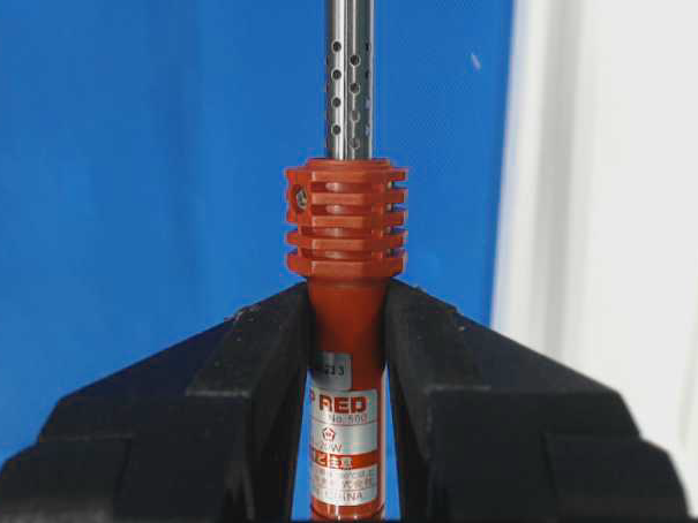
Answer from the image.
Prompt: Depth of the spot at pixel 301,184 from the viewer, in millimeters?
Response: That's 150 mm.

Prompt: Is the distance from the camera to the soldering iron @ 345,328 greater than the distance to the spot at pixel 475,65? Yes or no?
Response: No

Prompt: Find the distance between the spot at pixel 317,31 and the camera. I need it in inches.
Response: Depth: 10.6 in.

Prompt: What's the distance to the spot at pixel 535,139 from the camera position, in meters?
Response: It's roughly 0.288 m from the lens.

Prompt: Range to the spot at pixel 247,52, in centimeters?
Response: About 27.0 cm.

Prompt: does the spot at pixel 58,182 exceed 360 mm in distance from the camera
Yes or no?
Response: No

